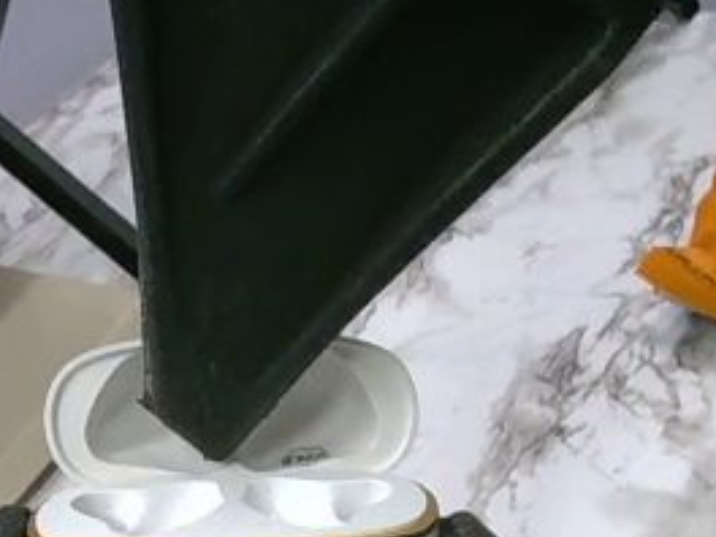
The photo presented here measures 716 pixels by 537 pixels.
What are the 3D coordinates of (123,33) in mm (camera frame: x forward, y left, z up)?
(129, 28, 28)

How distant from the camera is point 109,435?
0.515 ft

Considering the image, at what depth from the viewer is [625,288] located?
1.703 feet

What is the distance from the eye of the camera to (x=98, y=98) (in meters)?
0.838

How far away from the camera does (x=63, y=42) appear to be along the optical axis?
86.1 cm

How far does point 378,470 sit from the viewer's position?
0.528 feet

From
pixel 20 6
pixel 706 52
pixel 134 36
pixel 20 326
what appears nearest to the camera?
pixel 134 36

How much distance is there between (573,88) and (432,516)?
0.055m

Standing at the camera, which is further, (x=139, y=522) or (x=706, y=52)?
(x=706, y=52)

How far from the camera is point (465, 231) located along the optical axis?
0.586 m

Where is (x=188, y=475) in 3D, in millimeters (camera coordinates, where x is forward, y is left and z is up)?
(153, 25, -31)

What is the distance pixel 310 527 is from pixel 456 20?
6.3cm

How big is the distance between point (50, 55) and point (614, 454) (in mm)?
592

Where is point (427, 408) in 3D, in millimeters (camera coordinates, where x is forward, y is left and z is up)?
(485, -31, -64)

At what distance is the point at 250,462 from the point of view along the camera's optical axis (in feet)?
0.516

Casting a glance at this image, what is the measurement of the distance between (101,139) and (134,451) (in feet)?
2.146

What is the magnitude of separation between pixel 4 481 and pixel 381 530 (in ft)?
1.289

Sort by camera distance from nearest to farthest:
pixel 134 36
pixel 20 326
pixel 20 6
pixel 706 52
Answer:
pixel 134 36 < pixel 20 326 < pixel 706 52 < pixel 20 6

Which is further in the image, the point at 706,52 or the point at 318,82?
the point at 706,52

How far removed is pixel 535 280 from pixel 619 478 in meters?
0.136

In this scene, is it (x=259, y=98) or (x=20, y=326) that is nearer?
(x=259, y=98)

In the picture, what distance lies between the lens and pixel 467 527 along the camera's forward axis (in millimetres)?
134

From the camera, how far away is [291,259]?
14.1 centimetres
